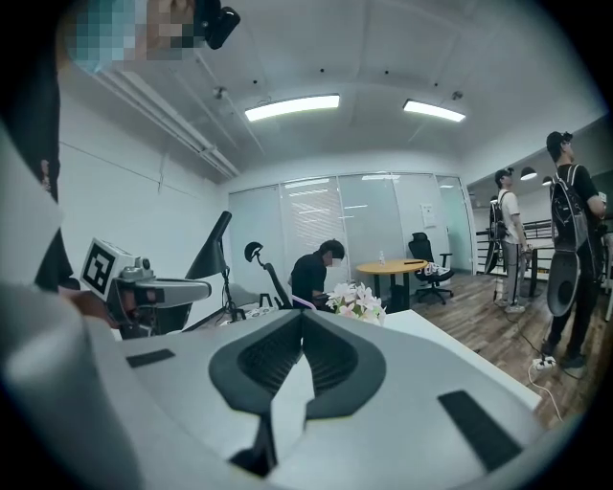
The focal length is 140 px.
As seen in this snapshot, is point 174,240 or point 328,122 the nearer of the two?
point 174,240

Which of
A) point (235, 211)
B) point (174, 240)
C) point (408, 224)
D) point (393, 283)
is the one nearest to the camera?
point (174, 240)

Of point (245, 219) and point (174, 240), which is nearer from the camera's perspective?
point (174, 240)

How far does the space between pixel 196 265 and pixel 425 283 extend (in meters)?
3.189

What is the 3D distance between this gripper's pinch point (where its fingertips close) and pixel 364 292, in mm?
386

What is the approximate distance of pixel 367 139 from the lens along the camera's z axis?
2493 mm

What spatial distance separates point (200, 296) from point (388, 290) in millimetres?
2713

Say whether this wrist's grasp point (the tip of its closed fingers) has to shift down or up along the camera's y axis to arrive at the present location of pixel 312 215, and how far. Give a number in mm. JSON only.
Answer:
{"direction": "up", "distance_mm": 499}

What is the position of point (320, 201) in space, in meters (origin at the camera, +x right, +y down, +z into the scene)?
(0.247, -0.710, 2.525)

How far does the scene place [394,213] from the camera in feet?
7.859

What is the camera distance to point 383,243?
7.832 ft

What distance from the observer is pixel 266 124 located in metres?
2.305

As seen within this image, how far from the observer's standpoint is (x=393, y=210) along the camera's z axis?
2401 millimetres

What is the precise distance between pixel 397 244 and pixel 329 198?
1.511 meters

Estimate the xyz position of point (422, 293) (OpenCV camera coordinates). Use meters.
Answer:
(2.060, 0.931, 2.062)

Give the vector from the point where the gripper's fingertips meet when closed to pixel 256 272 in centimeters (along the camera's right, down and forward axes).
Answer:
(-93.1, 53.2, 245.9)

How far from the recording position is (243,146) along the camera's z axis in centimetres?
270.0

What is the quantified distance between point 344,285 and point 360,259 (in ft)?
6.797

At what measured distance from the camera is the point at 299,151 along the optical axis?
2.594 meters

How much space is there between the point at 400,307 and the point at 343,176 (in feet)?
8.040

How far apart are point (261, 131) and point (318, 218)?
7.038 feet

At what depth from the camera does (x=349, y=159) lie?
251.5 cm

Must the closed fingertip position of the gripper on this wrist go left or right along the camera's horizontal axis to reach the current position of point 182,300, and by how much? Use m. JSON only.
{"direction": "left", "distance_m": 0.172}

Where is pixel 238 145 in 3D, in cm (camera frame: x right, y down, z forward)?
(-145.7, -202.2, 256.6)

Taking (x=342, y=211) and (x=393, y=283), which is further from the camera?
(x=342, y=211)

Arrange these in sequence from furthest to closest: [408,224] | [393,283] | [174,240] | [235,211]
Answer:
[235,211] → [408,224] → [393,283] → [174,240]

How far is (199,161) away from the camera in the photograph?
2.139 metres
